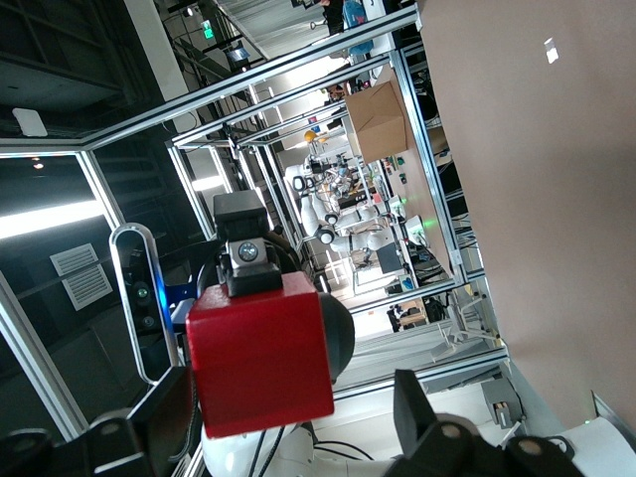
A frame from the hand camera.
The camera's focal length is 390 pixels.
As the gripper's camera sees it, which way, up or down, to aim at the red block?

The answer is up.

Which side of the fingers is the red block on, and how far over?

Probably 14 millimetres to the left.

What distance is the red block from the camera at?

Around 151 millimetres.

